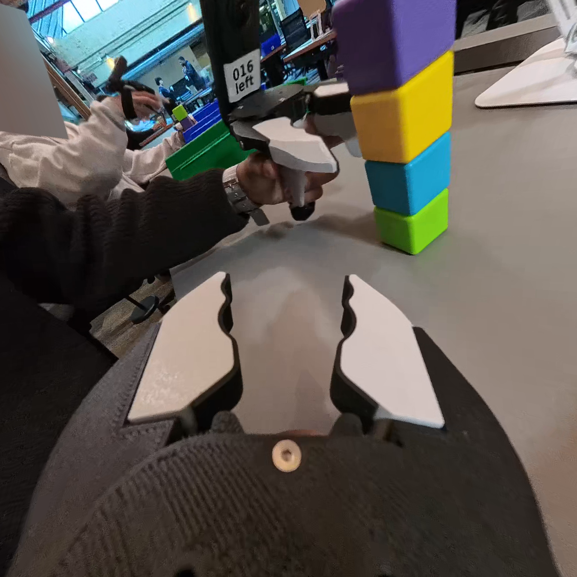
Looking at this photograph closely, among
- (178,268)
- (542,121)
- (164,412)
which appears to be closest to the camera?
(164,412)

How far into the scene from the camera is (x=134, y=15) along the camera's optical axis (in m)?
4.66

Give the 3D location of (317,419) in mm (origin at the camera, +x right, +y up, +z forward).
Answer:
(19, -88, 163)

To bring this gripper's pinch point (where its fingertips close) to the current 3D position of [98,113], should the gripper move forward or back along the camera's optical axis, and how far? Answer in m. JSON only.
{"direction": "forward", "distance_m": 0.495}

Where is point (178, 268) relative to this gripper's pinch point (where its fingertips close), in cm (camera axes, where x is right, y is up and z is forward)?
(-18.2, 2.7, 25.5)

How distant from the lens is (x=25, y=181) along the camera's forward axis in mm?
623

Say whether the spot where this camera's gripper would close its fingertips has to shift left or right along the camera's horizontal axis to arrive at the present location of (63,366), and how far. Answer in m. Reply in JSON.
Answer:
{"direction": "left", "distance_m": 0.224}

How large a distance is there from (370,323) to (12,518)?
26.1cm

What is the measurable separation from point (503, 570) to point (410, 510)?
1.3cm

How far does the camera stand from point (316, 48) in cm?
231.8

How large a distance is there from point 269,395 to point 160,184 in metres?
0.28

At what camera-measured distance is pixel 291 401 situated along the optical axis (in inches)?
7.00

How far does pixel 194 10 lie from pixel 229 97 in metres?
7.22

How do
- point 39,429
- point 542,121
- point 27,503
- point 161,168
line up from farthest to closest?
point 161,168, point 542,121, point 39,429, point 27,503

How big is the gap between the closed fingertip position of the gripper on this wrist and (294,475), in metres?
0.11

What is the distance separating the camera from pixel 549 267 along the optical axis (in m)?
0.16

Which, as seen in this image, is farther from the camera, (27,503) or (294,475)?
(27,503)

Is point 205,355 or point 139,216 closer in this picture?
point 205,355

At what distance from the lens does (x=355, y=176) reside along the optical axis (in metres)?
0.34

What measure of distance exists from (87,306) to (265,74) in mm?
4869

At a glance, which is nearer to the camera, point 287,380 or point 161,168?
point 287,380

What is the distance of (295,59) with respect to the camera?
259.8cm

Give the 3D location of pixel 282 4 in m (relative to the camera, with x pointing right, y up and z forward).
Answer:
(-0.119, 5.499, 4.680)

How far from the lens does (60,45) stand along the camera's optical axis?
4537 mm

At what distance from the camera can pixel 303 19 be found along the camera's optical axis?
406.6 cm

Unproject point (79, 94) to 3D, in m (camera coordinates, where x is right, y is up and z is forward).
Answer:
(-4.055, 3.775, 4.703)
